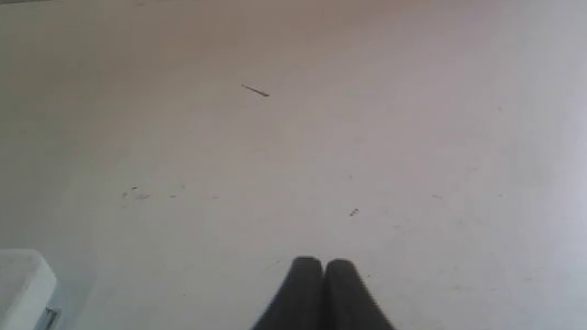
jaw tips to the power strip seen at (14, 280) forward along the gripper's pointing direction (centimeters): 13
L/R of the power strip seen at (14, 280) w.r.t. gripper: left
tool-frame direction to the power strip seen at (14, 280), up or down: down
